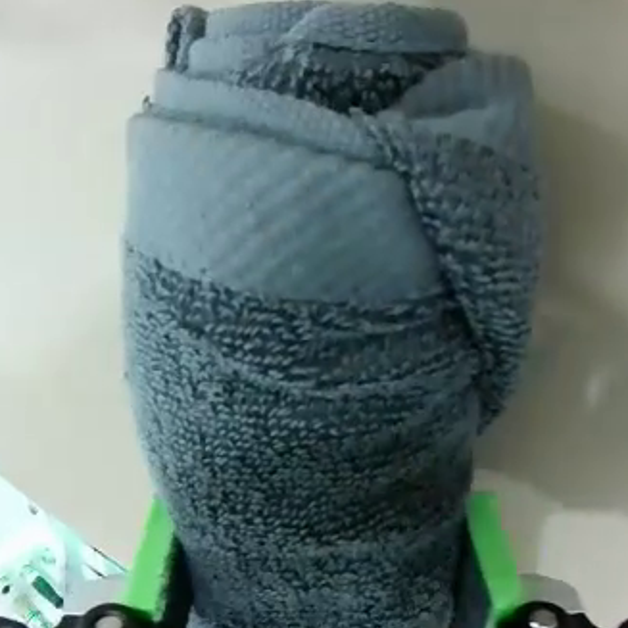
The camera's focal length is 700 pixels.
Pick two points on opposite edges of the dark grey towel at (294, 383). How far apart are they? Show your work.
Physical size ≈ 6.3 cm
Edges: (129, 383), (511, 383)
Apparent size = 511 − 129 = 382 px
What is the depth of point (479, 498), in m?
0.13
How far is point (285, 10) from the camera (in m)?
0.10
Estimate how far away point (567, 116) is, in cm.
13.2
